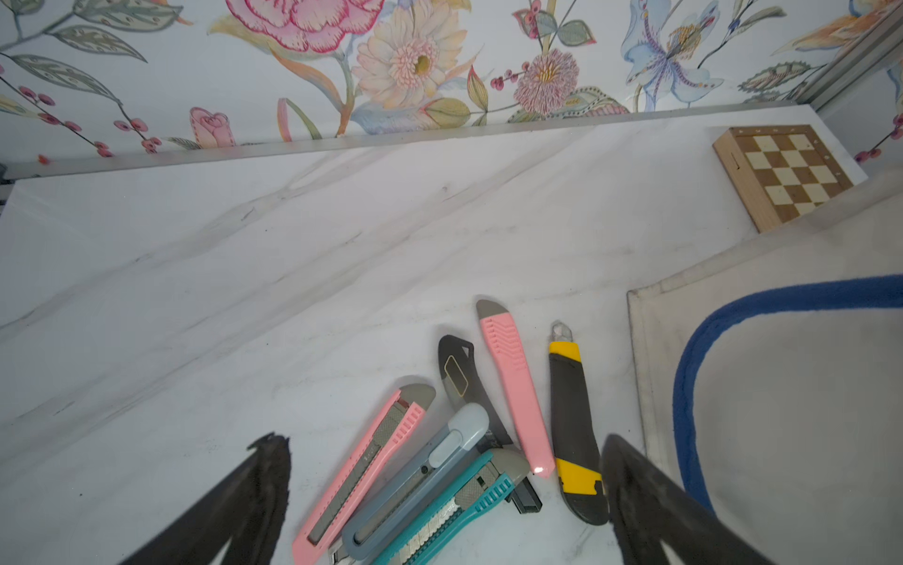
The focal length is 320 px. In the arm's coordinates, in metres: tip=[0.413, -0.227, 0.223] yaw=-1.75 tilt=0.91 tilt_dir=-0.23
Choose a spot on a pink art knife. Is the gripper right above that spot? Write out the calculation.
Pink art knife: pixel (496, 322)
Going straight down, the gripper lands at: (432, 441)
Offset right in the picture ≈ 0.064 m
Offset up in the picture ≈ 0.102 m
Picture right, in the arm's axes = (cos(yaw), sin(yaw)) = (cos(-1.75), sin(-1.75)) = (-0.178, -0.984)
Picture up, in the arm's axes = (-sin(yaw), cos(yaw)) = (0.984, -0.178)
Move = offset right × picture right + offset up × picture up = 0.064 × (-0.178, -0.984) + 0.102 × (0.984, -0.178) = (0.089, -0.081) m
New position = tip + move = (0.413, -0.227) + (0.089, -0.081) = (0.502, -0.308) m
Distance to move = √(0.089² + (-0.081)²) = 0.120 m
Lined up (within 0.02 m)? 0.120 ≥ 0.02, so no
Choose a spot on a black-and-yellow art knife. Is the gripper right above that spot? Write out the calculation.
Black-and-yellow art knife: pixel (575, 446)
Going straight down, the gripper lands at: (432, 441)
Offset right in the picture ≈ 0.129 m
Offset up in the picture ≈ -0.004 m
Picture right, in the arm's axes = (cos(yaw), sin(yaw)) = (cos(-1.75), sin(-1.75)) = (-0.178, -0.984)
Picture up, in the arm's axes = (-sin(yaw), cos(yaw)) = (0.984, -0.178)
Move = offset right × picture right + offset up × picture up = 0.129 × (-0.178, -0.984) + (-0.004) × (0.984, -0.178) = (-0.027, -0.126) m
New position = tip + move = (0.413, -0.227) + (-0.027, -0.126) = (0.386, -0.353) m
Distance to move = √((-0.027)² + (-0.126)²) = 0.129 m
Lined up (within 0.02 m)? 0.129 ≥ 0.02, so no
